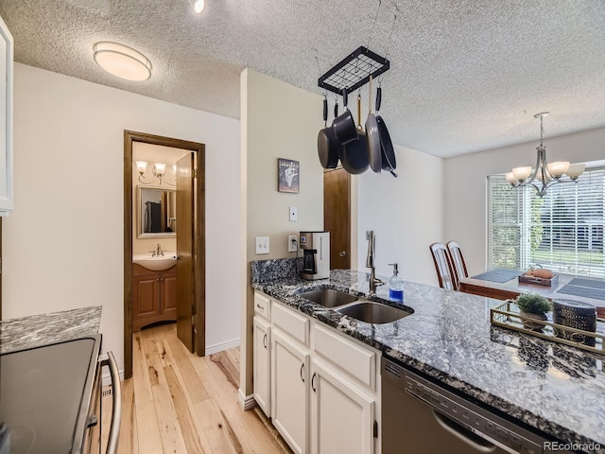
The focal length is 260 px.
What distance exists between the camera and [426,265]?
162 inches

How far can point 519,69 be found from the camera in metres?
1.86

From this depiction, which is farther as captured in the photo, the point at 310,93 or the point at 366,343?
the point at 310,93

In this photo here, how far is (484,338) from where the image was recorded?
968 mm

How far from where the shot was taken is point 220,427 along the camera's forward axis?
1664 mm

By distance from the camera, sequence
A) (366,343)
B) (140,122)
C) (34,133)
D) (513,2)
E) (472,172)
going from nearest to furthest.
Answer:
(366,343) → (513,2) → (34,133) → (140,122) → (472,172)

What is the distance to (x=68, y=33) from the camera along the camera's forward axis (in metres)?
1.49

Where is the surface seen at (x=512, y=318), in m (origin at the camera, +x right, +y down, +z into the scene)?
(0.92, 0.40, 1.12)

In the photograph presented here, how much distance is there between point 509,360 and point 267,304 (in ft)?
3.98

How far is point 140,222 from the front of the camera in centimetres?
353

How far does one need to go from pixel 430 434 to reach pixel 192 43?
2.18 metres

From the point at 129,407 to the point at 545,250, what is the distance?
5.07 metres

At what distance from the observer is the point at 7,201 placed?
3.54 feet

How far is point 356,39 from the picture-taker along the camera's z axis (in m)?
1.53

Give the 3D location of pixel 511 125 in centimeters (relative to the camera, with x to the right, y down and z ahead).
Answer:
(239, -116, 294)

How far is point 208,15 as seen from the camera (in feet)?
4.45

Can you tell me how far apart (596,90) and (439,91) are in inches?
50.7

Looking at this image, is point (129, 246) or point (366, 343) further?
point (129, 246)

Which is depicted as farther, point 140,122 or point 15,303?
point 140,122

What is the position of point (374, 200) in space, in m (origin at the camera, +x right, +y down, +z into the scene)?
(0.96, -0.36, 3.41)

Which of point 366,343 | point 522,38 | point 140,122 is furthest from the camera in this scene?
point 140,122

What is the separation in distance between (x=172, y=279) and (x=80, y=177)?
165 cm

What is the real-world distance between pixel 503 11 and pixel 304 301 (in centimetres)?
184
